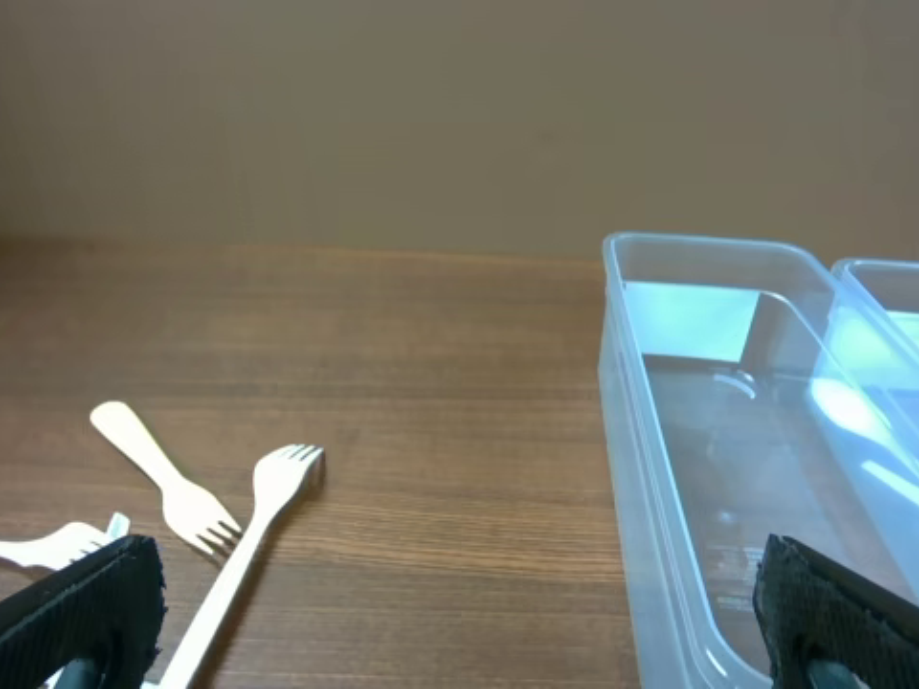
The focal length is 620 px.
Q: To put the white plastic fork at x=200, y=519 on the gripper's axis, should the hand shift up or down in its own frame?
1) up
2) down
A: 2) down
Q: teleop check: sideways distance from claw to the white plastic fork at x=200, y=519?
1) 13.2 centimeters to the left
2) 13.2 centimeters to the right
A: 1) 13.2 centimeters to the left
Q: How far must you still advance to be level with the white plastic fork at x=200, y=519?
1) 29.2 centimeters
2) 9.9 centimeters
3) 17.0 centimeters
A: 3) 17.0 centimeters
